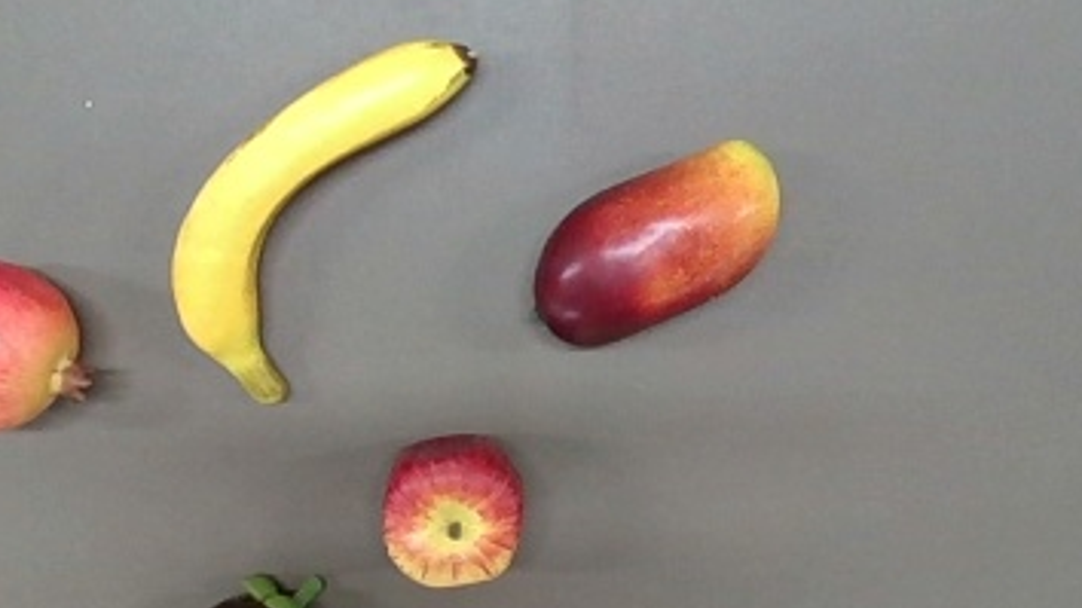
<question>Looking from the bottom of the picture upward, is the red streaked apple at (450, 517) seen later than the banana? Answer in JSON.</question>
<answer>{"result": "no"}</answer>
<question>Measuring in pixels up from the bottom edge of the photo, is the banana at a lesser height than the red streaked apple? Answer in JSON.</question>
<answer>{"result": "no"}</answer>
